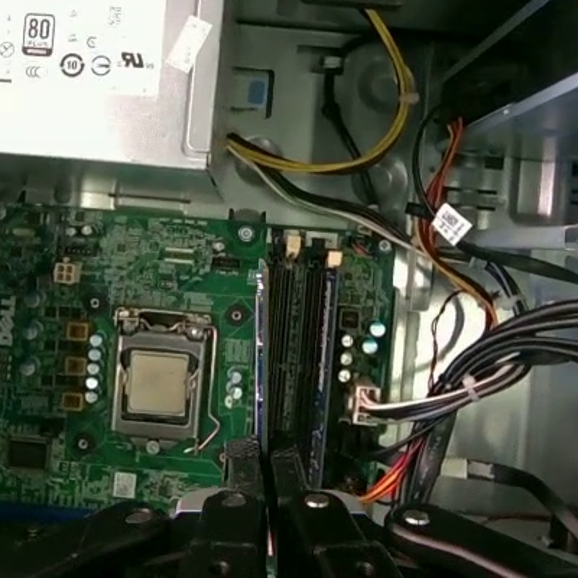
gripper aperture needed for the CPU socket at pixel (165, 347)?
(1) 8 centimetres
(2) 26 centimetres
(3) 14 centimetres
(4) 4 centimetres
4
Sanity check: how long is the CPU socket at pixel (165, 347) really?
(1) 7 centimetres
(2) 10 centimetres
1
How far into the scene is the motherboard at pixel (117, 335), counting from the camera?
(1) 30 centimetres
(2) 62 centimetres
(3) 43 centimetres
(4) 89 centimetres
1
